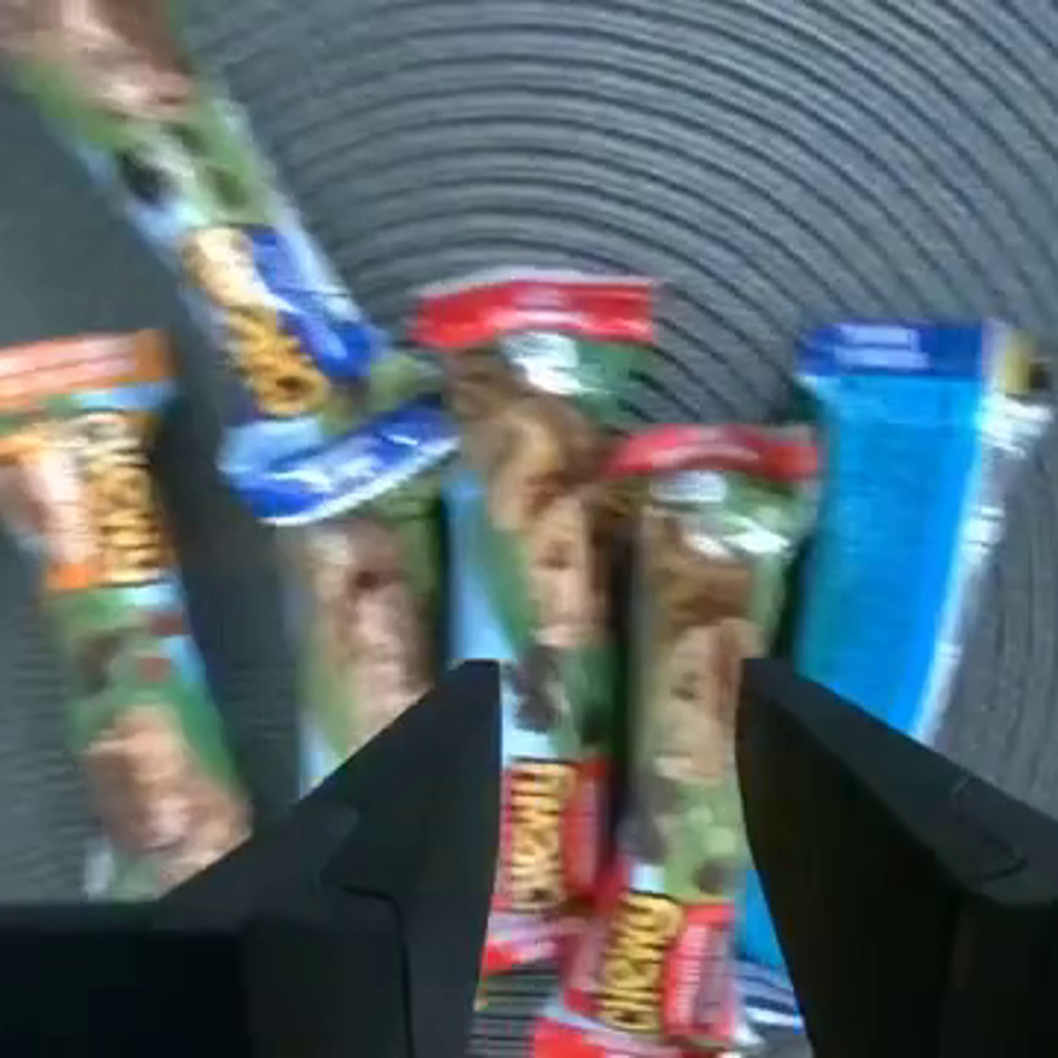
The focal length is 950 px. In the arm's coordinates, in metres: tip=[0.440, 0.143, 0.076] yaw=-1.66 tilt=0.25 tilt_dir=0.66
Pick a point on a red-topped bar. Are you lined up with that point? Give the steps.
Red-topped bar: pixel (683, 601)
Where the gripper would land: (646, 581)
Gap right in the image: about 0.006 m
Gap up in the image: about -0.003 m
Image right, in the arm's axes = (cos(yaw), sin(yaw)) = (cos(-1.66), sin(-1.66)) = (-0.089, -0.996)
Image up, in the arm's axes = (-sin(yaw), cos(yaw)) = (0.996, -0.089)
Move = gap right * image right + gap up * image up = 0.006 * (-0.089, -0.996) + (-0.003) * (0.996, -0.089) = (-0.004, -0.006) m
New position = tip + move = (0.440, 0.143) + (-0.004, -0.006) = (0.436, 0.137) m
Distance to move = sqrt((-0.004)^2 + (-0.006)^2) = 0.007 m
Lined up (within 0.02 m)? 0.007 < 0.02, so yes
